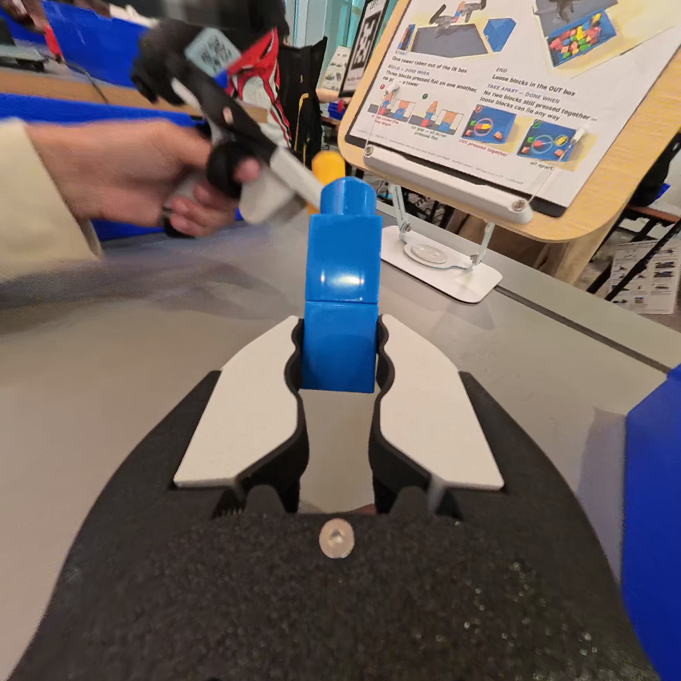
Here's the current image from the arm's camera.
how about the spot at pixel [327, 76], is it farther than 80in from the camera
yep
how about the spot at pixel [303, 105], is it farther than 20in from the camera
yep
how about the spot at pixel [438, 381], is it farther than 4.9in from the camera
nope
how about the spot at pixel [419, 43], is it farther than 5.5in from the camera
yep
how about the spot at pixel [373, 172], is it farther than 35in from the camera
nope
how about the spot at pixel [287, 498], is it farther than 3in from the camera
yep
